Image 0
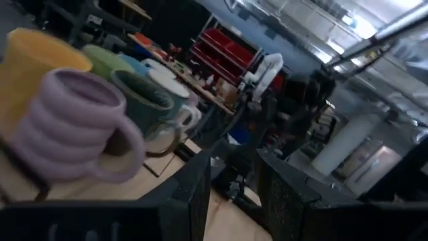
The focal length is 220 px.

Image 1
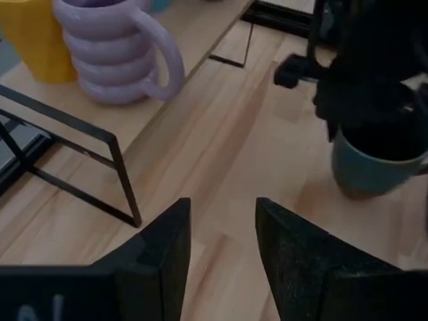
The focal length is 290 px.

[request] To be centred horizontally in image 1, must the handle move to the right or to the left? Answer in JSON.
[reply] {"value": "right"}
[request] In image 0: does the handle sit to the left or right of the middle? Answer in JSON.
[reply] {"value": "left"}
